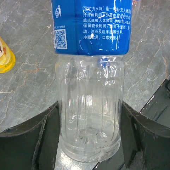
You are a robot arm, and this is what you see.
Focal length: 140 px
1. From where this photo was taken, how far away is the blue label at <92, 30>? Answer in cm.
9.1 cm
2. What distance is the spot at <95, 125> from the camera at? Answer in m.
0.116 m
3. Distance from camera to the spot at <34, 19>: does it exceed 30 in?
nope
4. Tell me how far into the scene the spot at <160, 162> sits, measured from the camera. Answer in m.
0.060 m
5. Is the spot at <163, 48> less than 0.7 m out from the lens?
yep
